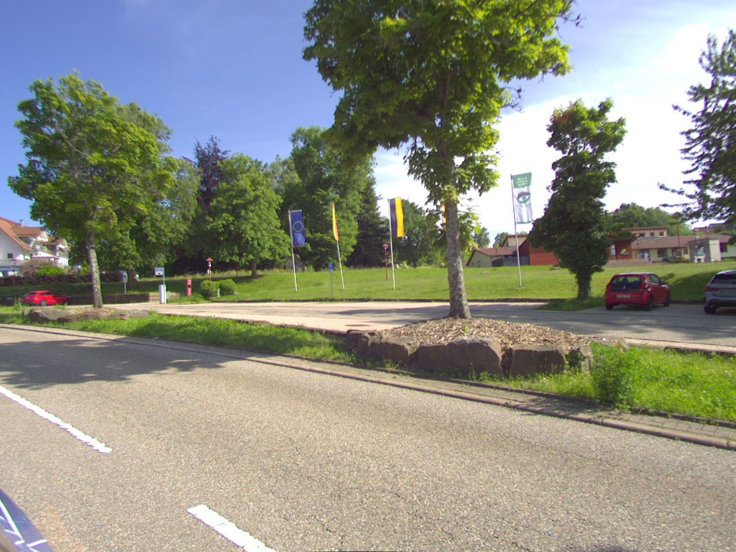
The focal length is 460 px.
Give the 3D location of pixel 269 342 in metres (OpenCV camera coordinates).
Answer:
(-2.03, 1.32, 9.42)

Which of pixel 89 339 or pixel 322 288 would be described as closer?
pixel 89 339

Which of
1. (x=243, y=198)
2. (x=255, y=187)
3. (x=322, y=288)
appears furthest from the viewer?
(x=255, y=187)

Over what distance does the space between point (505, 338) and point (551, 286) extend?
889 inches

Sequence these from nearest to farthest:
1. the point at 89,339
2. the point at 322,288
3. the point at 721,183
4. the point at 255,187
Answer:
the point at 89,339 → the point at 721,183 → the point at 322,288 → the point at 255,187

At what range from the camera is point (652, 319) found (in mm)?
14872

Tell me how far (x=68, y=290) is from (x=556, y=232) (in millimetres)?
51289

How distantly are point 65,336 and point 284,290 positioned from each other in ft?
118

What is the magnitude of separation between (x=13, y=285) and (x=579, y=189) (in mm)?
68939

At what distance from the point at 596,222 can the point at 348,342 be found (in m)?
16.5

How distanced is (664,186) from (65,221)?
26.2 meters

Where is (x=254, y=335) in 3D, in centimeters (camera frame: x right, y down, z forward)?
(-269, 137, 1081)

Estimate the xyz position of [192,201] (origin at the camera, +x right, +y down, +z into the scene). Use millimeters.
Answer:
(-19310, -8001, 50423)

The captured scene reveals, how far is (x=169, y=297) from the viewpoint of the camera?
46.3 metres

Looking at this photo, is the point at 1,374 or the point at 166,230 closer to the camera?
the point at 1,374

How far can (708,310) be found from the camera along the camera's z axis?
15.6 metres

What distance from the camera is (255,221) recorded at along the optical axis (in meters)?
50.7

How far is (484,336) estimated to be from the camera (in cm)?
713

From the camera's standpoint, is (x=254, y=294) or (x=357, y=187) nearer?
(x=254, y=294)

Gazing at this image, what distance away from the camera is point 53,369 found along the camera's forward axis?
8194 mm

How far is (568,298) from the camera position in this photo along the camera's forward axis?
79.9 ft

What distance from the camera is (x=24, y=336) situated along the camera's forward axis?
13823mm

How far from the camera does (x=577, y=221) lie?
2046cm
